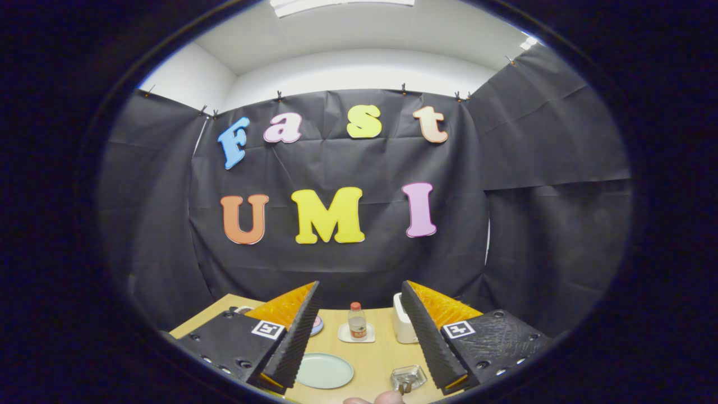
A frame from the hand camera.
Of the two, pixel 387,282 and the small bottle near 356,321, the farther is pixel 387,282.
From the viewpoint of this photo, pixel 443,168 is 856 mm away.
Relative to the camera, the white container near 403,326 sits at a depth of 396 mm.
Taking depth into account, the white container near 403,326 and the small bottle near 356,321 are 139 mm apart.
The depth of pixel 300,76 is 844 mm.
